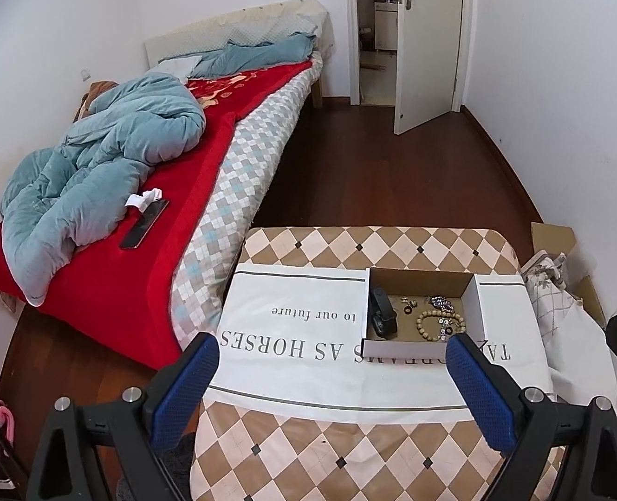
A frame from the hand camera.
Question: What distance is pixel 263,279 from the camera at?
(A) 0.26 meters
(B) 0.13 meters
(C) 1.06 meters
(D) 0.53 meters
Answer: D

Question: Where along the depth axis is pixel 114,336, counting from the camera?
(A) 0.18 meters
(B) 0.33 meters
(C) 0.60 meters
Answer: C

Question: 3 meters: is pixel 433,37 farther than that from the camera?
(A) Yes
(B) No
Answer: B

Question: What distance separates pixel 392,214 from the camera?
(A) 0.18 meters
(B) 0.66 meters
(C) 1.26 meters
(D) 0.35 meters
Answer: C

Question: What depth does the camera see pixel 194,65 at?
(A) 0.90 meters
(B) 1.71 meters
Answer: B

Question: What's the camera's distance to pixel 356,10?
(A) 0.83 meters
(B) 1.53 meters
Answer: B

Question: Give the depth of pixel 177,36 relative to the camera.
(A) 3.07 meters
(B) 1.69 meters
Answer: B

